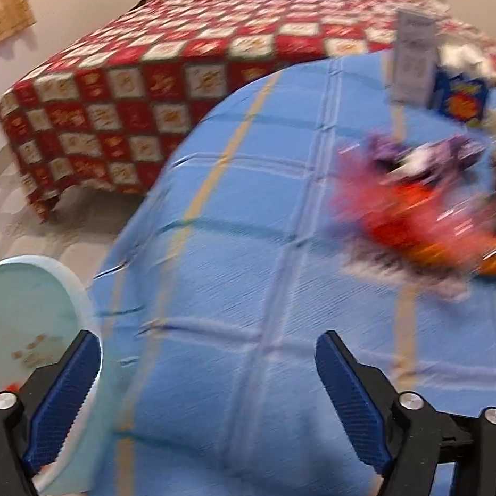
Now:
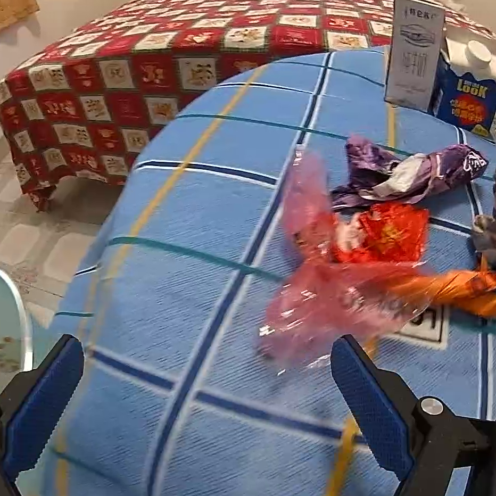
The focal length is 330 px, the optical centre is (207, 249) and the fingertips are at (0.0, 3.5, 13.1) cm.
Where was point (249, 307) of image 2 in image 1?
[310, 270]
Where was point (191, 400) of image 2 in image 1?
[270, 351]
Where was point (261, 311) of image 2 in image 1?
[319, 272]
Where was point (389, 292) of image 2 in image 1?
[418, 254]
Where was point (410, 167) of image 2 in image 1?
[418, 156]
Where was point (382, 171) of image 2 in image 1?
[393, 160]
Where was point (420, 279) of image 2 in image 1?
[440, 242]
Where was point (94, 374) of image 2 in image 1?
[165, 345]
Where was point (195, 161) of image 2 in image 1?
[236, 153]
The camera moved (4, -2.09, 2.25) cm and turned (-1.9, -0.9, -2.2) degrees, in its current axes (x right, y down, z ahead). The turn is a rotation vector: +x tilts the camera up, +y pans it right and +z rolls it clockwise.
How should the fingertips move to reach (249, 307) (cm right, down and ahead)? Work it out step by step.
Match in image 1: (310, 270)
Lens distortion: small
Corrected for the turn = (310, 270) rotated by (1.9, 0.9, 2.2) degrees = (315, 263)
Shift in x = 315 - 249 = 66 px
Pixels from centre = 315 - 207 = 108 px
Depth = (focal length * move right - pixels from centre * move ahead) / shift = (330 * 4 - 108 * 2.25) / 66 = (1320 - 243) / 66 = 1077 / 66 = 16.3 cm
Right of the camera = (x - centre x) * depth / focal length = (249 - 207) * 16.3 / 330 = 2.1 cm
Down from the camera = (y - centre y) * depth / focal length = (307 - 249) * 16.3 / 330 = 2.9 cm
From the fingertips = (right, down, depth) - fingertips = (2.1, 2.9, 16.3) - (0.0, 3.5, 13.1) = (2.1, -0.6, 3.2) cm
Would closing now pinch that exact spot? no
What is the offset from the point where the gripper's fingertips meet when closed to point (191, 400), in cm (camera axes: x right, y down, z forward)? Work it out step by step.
Match in image 1: (270, 351)
Lens distortion: large, but it mostly cancels out here
Corrected for the turn = (270, 351) rotated by (1.9, 0.9, 2.2) degrees = (271, 342)
Shift in x = 271 - 191 = 80 px
Pixels from centre = 271 - 207 = 64 px
Depth = (focal length * move right - pixels from centre * move ahead) / shift = (330 * 4 - 64 * 2.25) / 80 = (1320 - 144) / 80 = 1176 / 80 = 14.7 cm
Right of the camera ≈ -0.8 cm
Down from the camera ≈ 7.3 cm
From the fingertips = (right, down, depth) - fingertips = (-0.8, 7.3, 14.7) - (0.0, 3.5, 13.1) = (-0.8, 3.8, 1.6) cm
Would closing now pinch that exact spot? no
